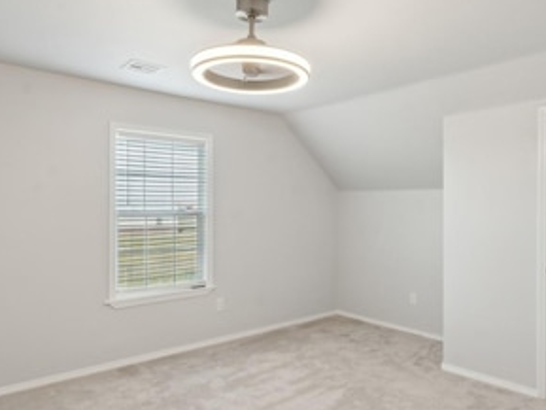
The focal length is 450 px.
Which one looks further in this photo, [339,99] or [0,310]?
[339,99]

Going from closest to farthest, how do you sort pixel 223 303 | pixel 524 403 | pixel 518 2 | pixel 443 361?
1. pixel 518 2
2. pixel 524 403
3. pixel 443 361
4. pixel 223 303

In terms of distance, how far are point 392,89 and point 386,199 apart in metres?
1.69

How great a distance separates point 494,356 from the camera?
11.2 ft

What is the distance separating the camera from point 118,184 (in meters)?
4.05

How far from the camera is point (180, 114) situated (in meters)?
4.40

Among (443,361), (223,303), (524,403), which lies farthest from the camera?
(223,303)

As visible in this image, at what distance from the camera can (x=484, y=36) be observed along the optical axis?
2.64m

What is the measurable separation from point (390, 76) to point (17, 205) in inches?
118

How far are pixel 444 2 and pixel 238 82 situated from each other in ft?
3.81

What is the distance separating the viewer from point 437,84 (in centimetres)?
353

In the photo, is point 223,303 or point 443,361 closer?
point 443,361

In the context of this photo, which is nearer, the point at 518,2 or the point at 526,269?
the point at 518,2

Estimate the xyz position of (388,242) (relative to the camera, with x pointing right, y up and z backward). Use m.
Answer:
(1.37, -0.45, -5.16)

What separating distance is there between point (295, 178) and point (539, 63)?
291 cm

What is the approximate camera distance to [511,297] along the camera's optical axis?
333 cm

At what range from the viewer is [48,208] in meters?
3.69

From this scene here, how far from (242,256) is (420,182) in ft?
6.76

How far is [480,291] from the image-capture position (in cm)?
353

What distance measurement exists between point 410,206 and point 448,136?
1351 mm

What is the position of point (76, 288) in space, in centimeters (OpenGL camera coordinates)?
(-156, -68, -380)

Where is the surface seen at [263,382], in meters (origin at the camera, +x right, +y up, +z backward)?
(-0.05, -1.39, -3.52)

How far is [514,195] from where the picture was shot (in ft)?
10.8
